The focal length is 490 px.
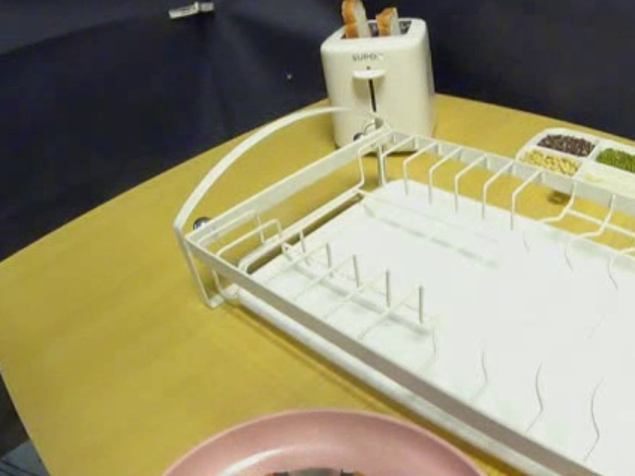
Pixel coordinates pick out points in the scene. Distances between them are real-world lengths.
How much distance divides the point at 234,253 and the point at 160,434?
20.4cm

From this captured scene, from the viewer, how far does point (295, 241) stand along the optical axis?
44.9 centimetres

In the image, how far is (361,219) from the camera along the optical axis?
0.46 meters

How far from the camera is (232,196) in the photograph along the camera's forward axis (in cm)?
55.5

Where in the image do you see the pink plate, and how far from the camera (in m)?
[246,463], 0.242 m

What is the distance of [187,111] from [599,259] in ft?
2.94

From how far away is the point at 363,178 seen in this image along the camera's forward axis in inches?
20.62

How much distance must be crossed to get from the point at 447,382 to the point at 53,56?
0.94 m

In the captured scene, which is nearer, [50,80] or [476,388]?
[476,388]

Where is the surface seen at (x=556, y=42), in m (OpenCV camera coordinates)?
(0.369, -0.362, 0.650)

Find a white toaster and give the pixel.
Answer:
(378, 78)

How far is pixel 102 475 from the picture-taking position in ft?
0.84

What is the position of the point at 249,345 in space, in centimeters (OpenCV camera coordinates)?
(-4.9, 8.8, 34.4)

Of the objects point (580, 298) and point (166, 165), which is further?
point (166, 165)

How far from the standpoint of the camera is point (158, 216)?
21.38 inches

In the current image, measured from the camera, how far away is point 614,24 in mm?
566

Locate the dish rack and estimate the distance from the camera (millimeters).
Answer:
[488, 303], 333 millimeters

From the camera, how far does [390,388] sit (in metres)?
0.28

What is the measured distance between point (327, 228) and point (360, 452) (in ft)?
0.83

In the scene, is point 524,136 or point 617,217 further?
point 524,136

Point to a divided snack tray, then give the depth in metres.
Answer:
[587, 160], 0.523 metres
